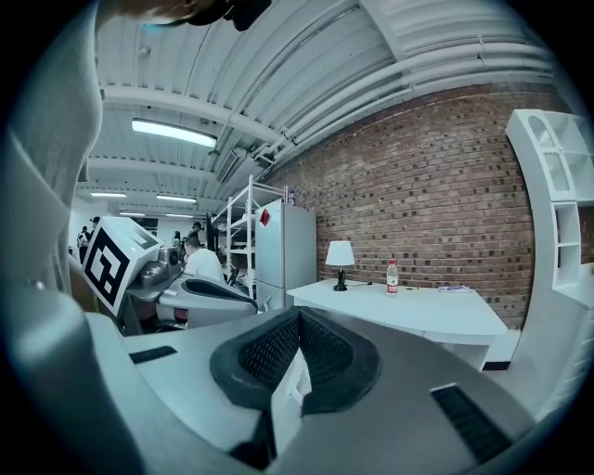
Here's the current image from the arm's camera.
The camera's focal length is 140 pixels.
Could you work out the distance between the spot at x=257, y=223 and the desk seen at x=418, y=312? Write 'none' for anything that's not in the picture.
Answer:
Approx. 1.60 meters
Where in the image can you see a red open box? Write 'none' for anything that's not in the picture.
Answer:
none
